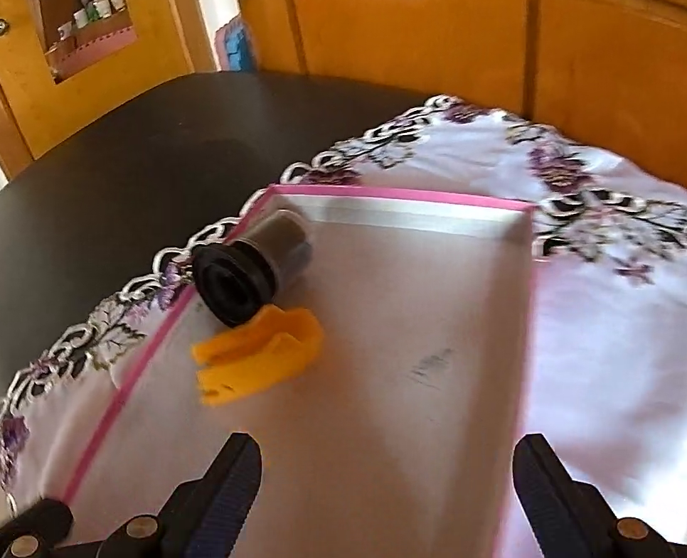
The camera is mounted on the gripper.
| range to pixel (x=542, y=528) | 3.1 inches |
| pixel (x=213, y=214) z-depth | 14.6 inches |
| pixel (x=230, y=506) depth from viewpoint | 3.5 inches |
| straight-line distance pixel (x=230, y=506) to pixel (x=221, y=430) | 5.1 inches |
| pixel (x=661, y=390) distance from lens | 7.1 inches |
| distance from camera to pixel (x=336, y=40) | 22.7 inches |
